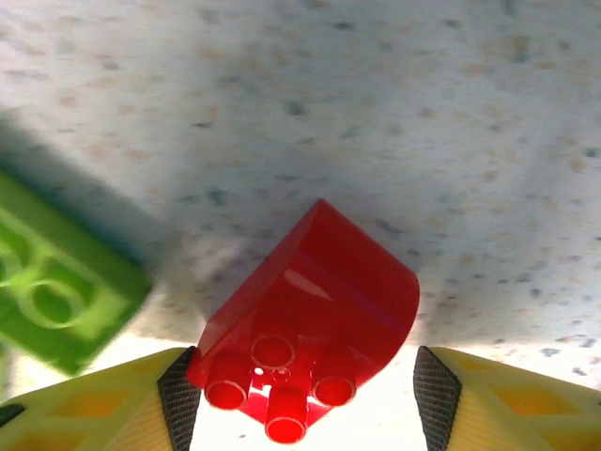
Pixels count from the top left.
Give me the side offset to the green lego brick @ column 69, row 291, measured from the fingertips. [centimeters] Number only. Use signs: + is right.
-5
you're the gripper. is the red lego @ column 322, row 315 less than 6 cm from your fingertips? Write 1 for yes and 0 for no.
1
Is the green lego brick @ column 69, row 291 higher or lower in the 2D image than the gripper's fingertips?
higher
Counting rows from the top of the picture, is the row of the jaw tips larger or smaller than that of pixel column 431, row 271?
larger
